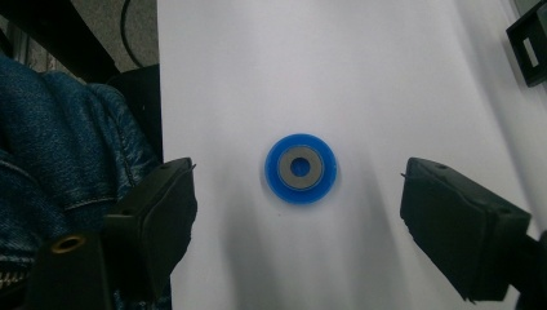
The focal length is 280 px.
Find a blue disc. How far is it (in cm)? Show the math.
Pixel: (301, 175)
Opposite edges: (276, 194), (325, 144)
Span in the image = sqrt((325 - 276)^2 + (194 - 144)^2) = 70 px
Real span ≈ 2.9 cm
Distance from the camera = focal length * real span / span in the image = 280 * 2.9 / 70 = 11.6 cm
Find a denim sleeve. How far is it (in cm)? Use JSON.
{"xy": [76, 154], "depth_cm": 18.5}
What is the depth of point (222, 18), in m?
0.143
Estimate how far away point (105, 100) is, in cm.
23.5
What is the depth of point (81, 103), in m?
0.214
